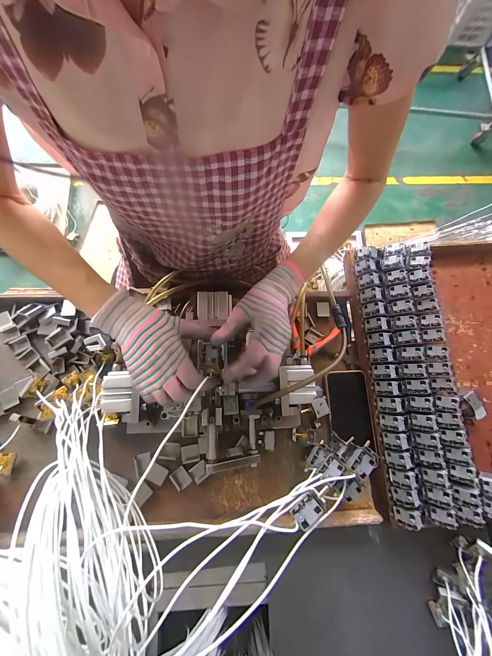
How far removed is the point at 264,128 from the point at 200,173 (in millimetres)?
67

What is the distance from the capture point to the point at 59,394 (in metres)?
0.39

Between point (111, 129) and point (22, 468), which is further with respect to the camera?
point (22, 468)

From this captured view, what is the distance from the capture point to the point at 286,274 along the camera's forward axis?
1.095 ft

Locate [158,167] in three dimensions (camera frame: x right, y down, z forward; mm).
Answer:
(-81, -148, 221)

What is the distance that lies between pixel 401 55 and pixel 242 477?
52.9 cm

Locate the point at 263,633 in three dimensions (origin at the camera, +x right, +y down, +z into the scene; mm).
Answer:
(29, 499, 392)

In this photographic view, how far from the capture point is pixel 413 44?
17.3 centimetres

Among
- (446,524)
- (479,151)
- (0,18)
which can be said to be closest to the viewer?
(0,18)

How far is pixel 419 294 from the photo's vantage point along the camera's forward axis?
0.45 m

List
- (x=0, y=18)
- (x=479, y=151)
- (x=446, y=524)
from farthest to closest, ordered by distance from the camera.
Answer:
(x=479, y=151)
(x=446, y=524)
(x=0, y=18)

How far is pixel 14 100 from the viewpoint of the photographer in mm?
199

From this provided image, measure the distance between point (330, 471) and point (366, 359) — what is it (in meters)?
0.22

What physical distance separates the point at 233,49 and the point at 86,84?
0.360 feet

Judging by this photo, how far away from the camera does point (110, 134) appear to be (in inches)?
7.82

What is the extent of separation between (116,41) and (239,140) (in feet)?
0.31

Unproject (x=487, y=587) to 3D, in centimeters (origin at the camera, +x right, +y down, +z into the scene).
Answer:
(37.0, 39.7, 36.7)

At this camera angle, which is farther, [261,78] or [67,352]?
[67,352]

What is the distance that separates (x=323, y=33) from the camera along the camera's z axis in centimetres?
16.8

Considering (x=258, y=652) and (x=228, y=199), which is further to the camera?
(x=258, y=652)

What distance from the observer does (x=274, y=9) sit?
147 millimetres

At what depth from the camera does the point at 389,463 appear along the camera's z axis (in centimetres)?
39.9

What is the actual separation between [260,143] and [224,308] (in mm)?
238
